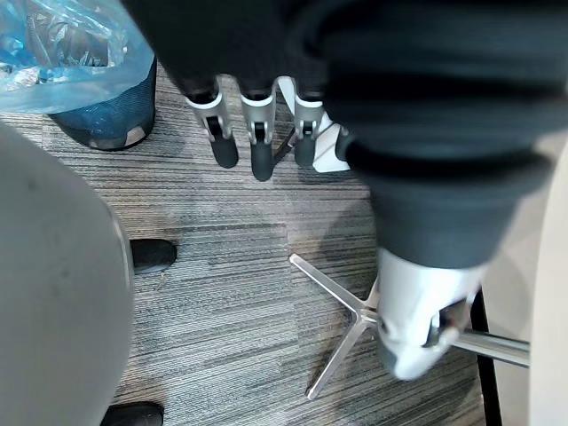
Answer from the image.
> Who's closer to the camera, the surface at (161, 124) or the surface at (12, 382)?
The surface at (12, 382).
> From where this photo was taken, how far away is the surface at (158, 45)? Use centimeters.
6.8 cm.
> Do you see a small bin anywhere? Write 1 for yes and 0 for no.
1
